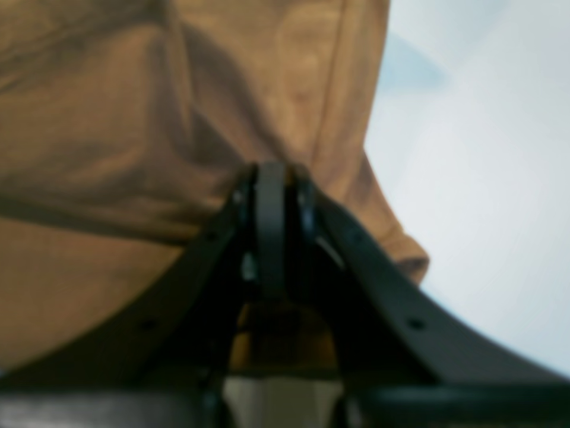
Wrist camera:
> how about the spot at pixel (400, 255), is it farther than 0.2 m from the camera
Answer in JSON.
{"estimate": false}
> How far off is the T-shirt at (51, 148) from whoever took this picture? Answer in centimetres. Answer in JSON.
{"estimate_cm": 11.1}
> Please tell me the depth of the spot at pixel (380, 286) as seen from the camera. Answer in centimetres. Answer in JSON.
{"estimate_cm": 6.6}
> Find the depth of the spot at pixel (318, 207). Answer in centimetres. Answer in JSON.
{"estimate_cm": 9.2}
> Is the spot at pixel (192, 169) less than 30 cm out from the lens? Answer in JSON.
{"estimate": true}
